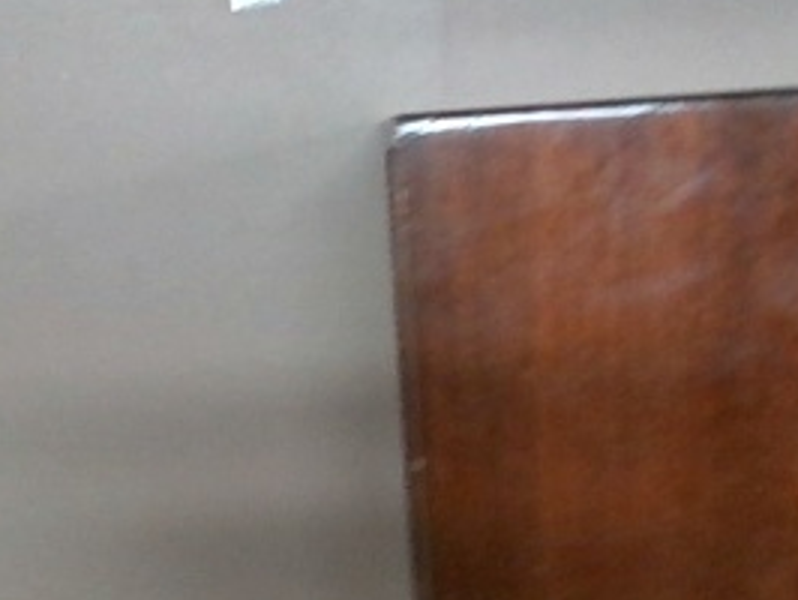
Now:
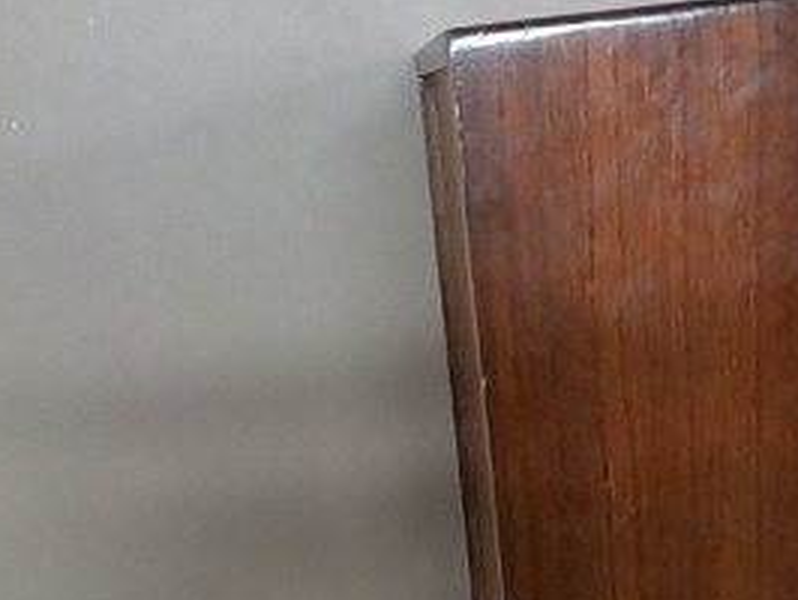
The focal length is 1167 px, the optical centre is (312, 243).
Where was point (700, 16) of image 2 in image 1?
[644, 113]
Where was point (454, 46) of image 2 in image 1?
[401, 131]
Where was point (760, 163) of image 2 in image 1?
[698, 260]
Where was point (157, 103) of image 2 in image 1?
[127, 159]
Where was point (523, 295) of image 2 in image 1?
[461, 379]
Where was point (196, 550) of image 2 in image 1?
out of view
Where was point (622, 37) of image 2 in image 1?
[566, 130]
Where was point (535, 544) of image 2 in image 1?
out of view
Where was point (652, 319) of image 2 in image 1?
[587, 408]
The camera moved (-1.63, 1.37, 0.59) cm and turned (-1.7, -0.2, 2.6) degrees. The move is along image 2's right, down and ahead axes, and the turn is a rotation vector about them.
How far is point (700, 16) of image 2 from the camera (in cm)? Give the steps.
Same point in image 1: (644, 113)
Lens distortion: small
Without the rotation = (644, 113) rotated by (1.7, 0.2, -2.6) degrees = (643, 63)
Shift in x = 643 − 700 = -57 px
Pixels from centre = 643 − 312 = 331 px
Depth = (focal length × move right − pixels from centre × move ahead) / shift = (1167 × (-1.63) − 331 × 0.59) / (-57) = (-1902.21 − 195.29) / (-57) = -2097.5 / (-57) = 36.8 cm
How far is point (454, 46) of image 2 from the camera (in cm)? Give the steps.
Same point in image 1: (401, 131)
Lens distortion: small
Without the rotation = (401, 131) rotated by (1.7, 0.2, -2.6) degrees = (399, 92)
Shift in x = 399 − 454 = -55 px
Pixels from centre = 399 − 312 = 87 px
Depth = (focal length × move right − pixels from centre × move ahead) / shift = (1167 × (-1.63) − 87 × 0.59) / (-55) = (-1902.21 − 51.33) / (-55) = -1953.54 / (-55) = 35.5 cm
